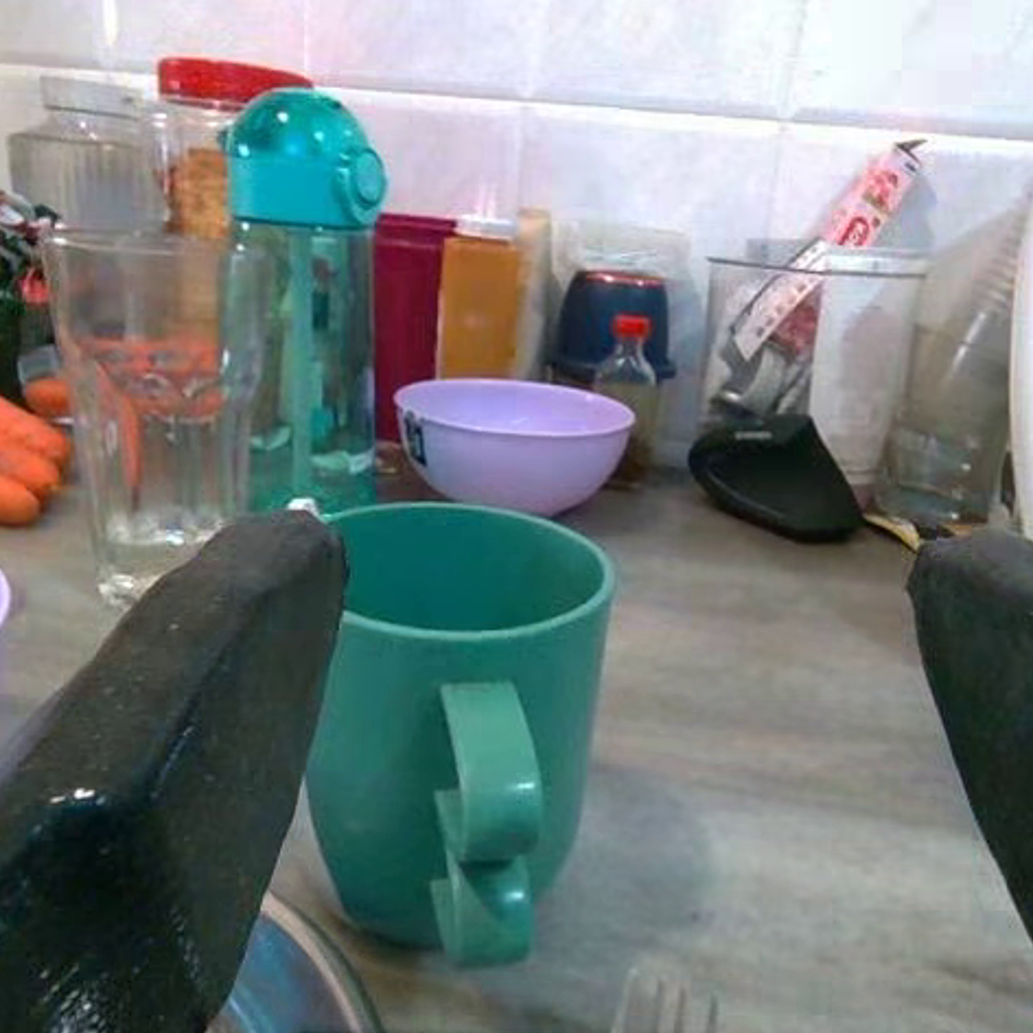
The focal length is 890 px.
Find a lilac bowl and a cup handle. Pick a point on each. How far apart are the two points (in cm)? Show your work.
Lilac bowl: pixel (500, 443), depth ≈ 46.7 cm
Cup handle: pixel (491, 815), depth ≈ 16.0 cm
Gap in the image plane ≈ 9.4 cm
Depth gap = 46.7 - 16.0 = 30.7 cm
Straight-line distance = √(gap in the image plane² + depth gap²) = √(9.4² + 30.7²) = 32.1 cm
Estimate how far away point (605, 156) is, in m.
0.652
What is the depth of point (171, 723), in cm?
6.0
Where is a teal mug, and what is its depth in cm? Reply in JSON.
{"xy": [451, 743], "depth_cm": 18.2}
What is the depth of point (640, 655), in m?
0.382
